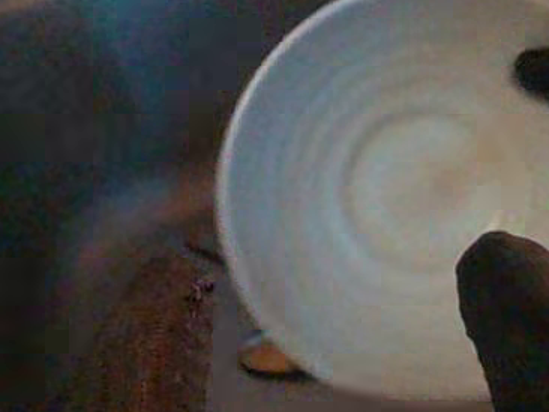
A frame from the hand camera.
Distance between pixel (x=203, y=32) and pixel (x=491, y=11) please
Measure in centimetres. ~21.5 cm
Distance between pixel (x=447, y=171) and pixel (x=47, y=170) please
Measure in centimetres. ~23.8 cm
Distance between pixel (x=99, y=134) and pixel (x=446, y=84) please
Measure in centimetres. ~23.3 cm
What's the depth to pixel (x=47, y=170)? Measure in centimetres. ~37.2 cm
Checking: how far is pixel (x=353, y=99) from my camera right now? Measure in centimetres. ~26.5 cm
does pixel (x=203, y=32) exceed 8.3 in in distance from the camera yes
